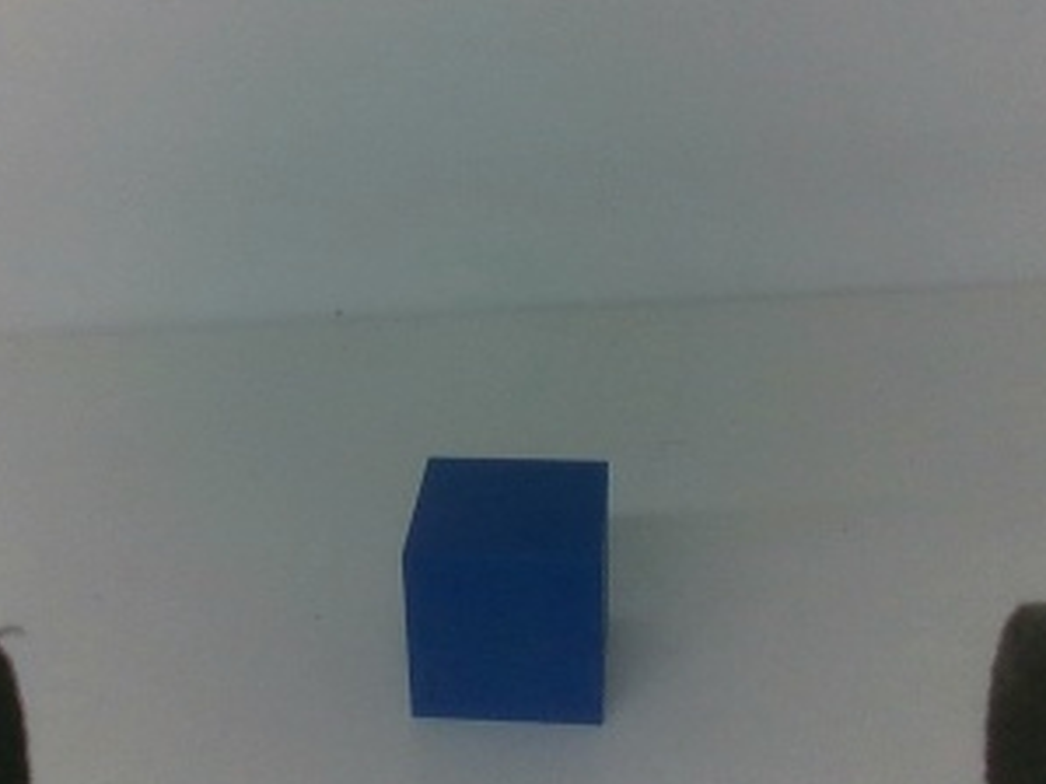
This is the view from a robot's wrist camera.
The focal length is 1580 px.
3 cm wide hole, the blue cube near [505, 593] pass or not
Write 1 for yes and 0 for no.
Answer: 0
